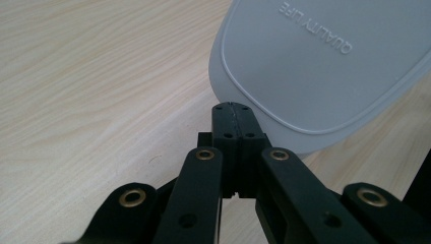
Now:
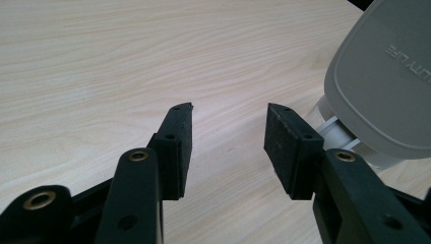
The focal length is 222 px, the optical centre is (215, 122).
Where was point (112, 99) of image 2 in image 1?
[4, 132]
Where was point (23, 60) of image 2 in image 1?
out of view
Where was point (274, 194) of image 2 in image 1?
hidden
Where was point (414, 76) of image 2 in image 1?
moved
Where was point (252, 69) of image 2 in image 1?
[176, 54]
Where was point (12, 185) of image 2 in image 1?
out of view
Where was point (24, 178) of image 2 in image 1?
out of view
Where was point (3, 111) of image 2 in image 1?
out of view
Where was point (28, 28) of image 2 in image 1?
out of view
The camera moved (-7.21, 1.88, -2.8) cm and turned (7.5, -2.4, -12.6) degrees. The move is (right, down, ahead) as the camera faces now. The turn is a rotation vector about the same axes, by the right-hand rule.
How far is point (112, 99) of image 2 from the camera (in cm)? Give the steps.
Match in image 1: (4, 132)
Lens distortion: small
Corrected for the turn = (4, 132) rotated by (-7.5, 2.4, 12.6) degrees = (20, 116)
Shift in x = 20 - 112 = -92 px
Pixels from centre = 20 - 215 = -195 px
Depth = (focal length · move right - pixels from centre · move ahead) / shift = (222 · (-7.21) - (-195) · (-2.8)) / (-92) = (-1600.62 - 546) / (-92) = -2146.62 / (-92) = 23.3 cm
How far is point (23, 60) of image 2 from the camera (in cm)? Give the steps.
Match in image 1: out of view, so can't triangulate
Estimated depth ≈ 23.7 cm
